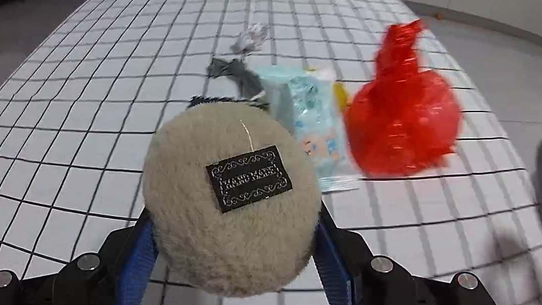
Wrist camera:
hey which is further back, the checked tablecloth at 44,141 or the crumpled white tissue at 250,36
the crumpled white tissue

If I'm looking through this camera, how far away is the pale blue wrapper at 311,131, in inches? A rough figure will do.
~9 inches

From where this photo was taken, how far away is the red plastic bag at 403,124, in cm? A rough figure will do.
~23 centimetres

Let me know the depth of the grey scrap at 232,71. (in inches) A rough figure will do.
~13 inches

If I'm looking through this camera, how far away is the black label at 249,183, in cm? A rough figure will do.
~9 centimetres

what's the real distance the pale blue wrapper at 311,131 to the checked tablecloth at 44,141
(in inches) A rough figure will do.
~11 inches

